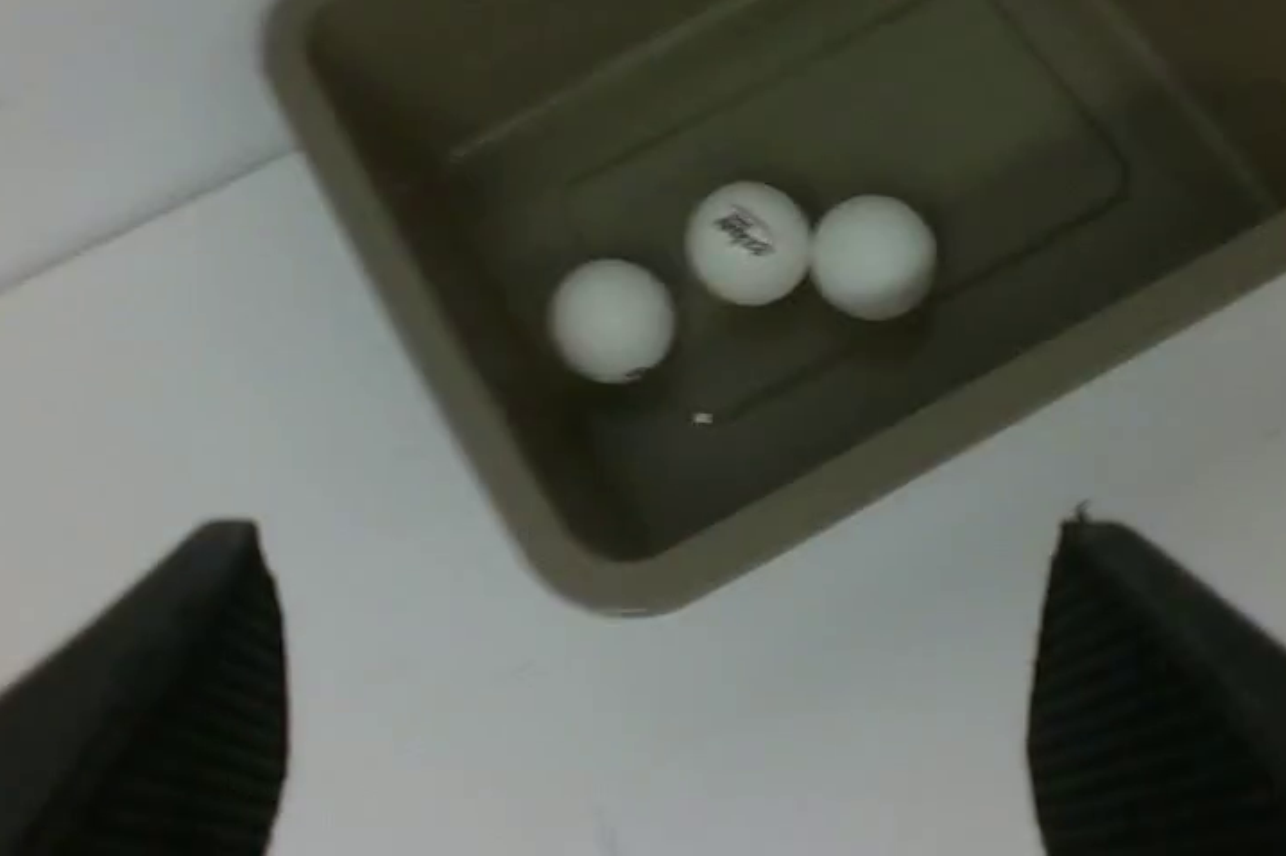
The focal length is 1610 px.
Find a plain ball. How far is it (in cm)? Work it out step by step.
Location: (609, 303)
Endpoints: (548, 320), (674, 320)
Span in the image = 674 - 548 = 126 px
True span ≈ 4.1 cm
Distance from the camera = focal length · true span / span in the image = 1610 · 4.1 / 126 = 52.4 cm
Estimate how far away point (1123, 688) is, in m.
0.101
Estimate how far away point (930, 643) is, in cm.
50.2
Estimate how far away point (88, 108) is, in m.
0.522
